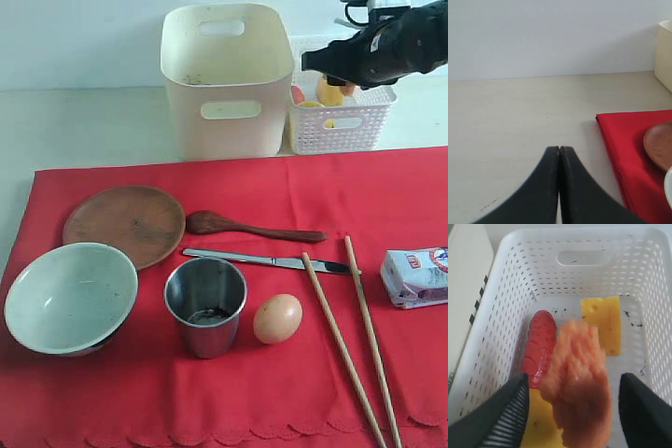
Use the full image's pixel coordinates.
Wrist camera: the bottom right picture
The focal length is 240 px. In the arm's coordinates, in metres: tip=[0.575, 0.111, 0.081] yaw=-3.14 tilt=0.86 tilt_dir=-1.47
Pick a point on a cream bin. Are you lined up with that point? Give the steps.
Cream bin: at (450, 328)
Where the gripper would land if lowered straight down: (571, 387)
Error right in the image ≈ -0.074 m
Error up in the image ≈ 0.036 m
Image right, in the arm's axes = (cos(yaw), sin(yaw)) = (cos(-3.14), sin(-3.14)) = (-1.000, -0.002)
Image up, in the arm's axes = (-sin(yaw), cos(yaw)) = (0.002, -1.000)
Move = error right * image right + error up * image up = -0.074 * (-1.000, -0.002) + 0.036 * (0.002, -1.000) = (0.074, -0.036) m
Target = tip + move = (0.575, 0.111) + (0.074, -0.036) = (0.649, 0.075) m
Distance to move = sqrt(0.074^2 + (-0.036)^2) = 0.082 m
Lined up (within 0.02 m)? 0.082 >= 0.02, so no
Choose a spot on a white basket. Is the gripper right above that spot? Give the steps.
White basket: at (659, 312)
Where the gripper would land if lowered straight down: (571, 387)
Error right in the image ≈ 0.066 m
Error up in the image ≈ 0.075 m
Image right, in the arm's axes = (cos(yaw), sin(yaw)) = (cos(-3.14), sin(-3.14)) = (-1.000, -0.002)
Image up, in the arm's axes = (-sin(yaw), cos(yaw)) = (0.002, -1.000)
Move = error right * image right + error up * image up = 0.066 * (-1.000, -0.002) + 0.075 * (0.002, -1.000) = (-0.066, -0.075) m
Target = tip + move = (0.575, 0.111) + (-0.066, -0.075) = (0.509, 0.036) m
Distance to move = sqrt((-0.066)^2 + (-0.075)^2) = 0.100 m
Lined up (within 0.02 m)? 0.100 >= 0.02, so no
